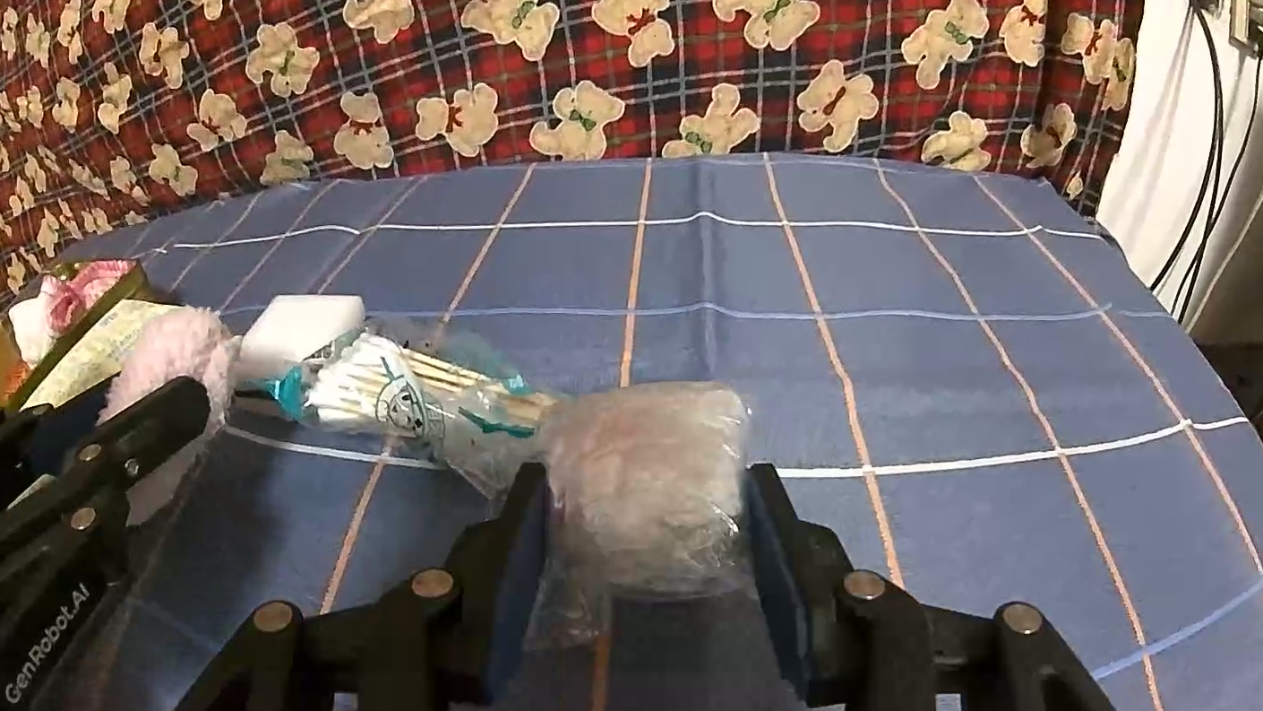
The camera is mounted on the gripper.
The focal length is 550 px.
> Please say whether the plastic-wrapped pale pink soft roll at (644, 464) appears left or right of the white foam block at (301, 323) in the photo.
right
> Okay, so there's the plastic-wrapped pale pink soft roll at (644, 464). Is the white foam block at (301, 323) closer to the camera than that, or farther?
farther
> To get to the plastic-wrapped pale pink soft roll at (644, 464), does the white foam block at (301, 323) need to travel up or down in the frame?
down
